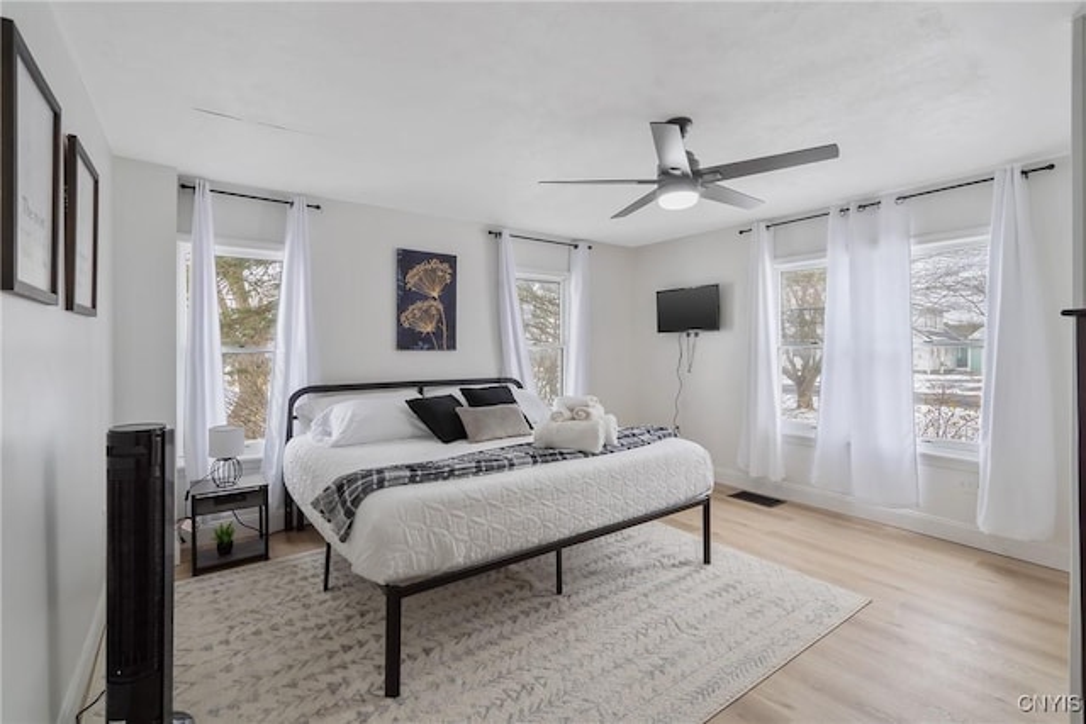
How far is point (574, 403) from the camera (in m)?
3.428
